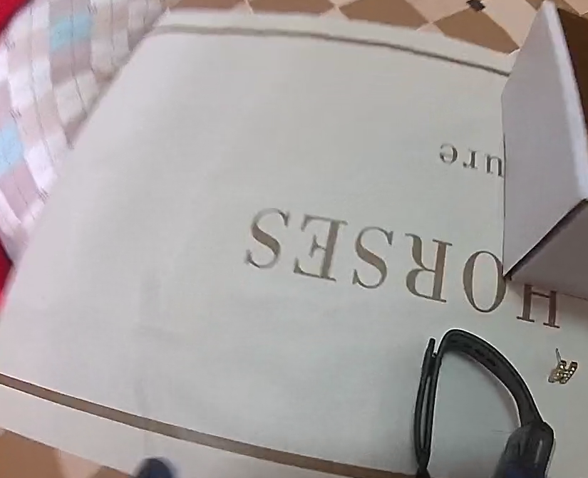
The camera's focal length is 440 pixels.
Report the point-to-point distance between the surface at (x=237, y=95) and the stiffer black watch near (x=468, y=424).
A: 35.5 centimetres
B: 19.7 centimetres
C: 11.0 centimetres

B: 19.7 centimetres

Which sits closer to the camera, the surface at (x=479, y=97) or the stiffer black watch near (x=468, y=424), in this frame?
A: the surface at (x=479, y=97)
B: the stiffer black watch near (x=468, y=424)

B: the stiffer black watch near (x=468, y=424)

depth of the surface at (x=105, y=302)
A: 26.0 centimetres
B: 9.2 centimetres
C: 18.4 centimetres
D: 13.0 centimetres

C: 18.4 centimetres

